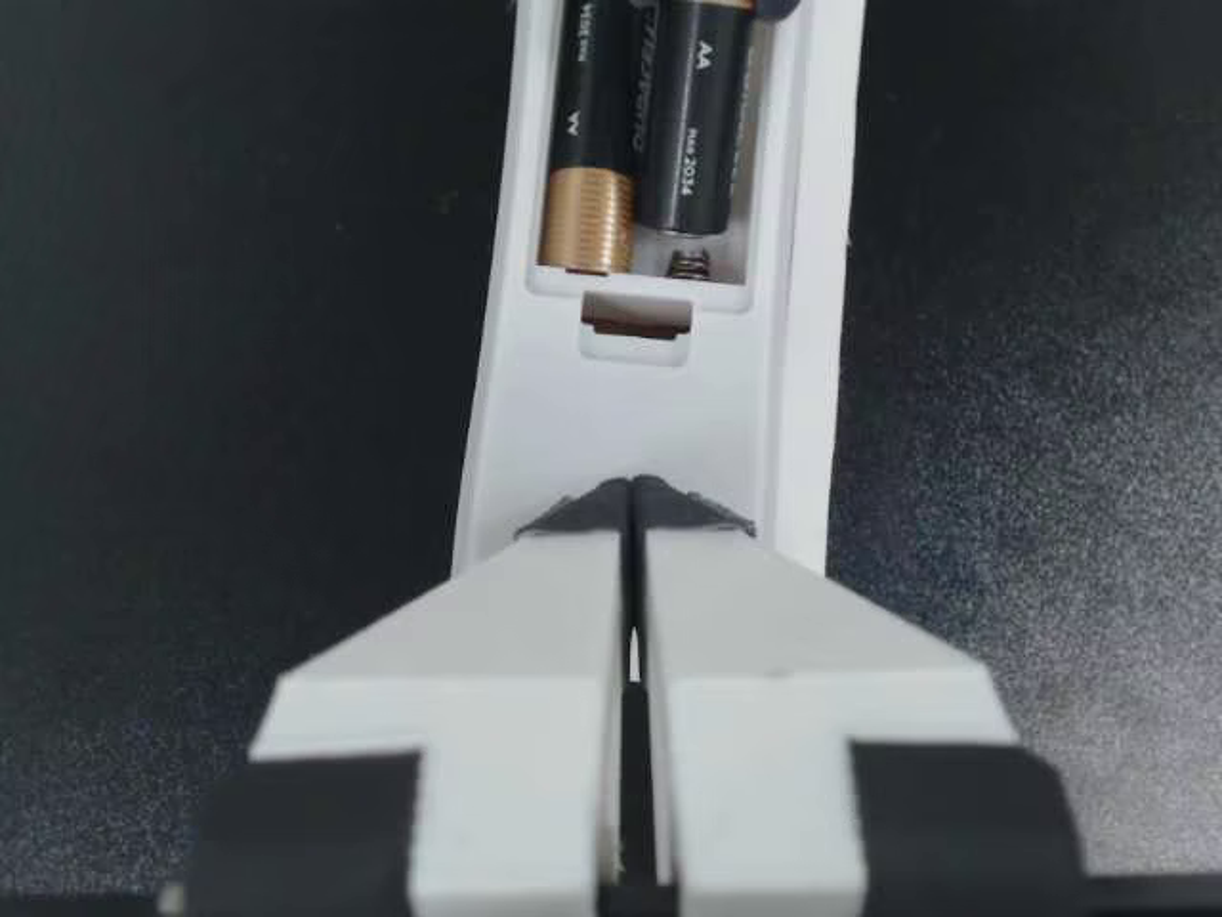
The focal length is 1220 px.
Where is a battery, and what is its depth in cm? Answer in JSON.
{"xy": [701, 58], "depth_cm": 17.0}
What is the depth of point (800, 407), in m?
0.198
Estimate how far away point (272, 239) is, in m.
0.206
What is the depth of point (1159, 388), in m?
0.206
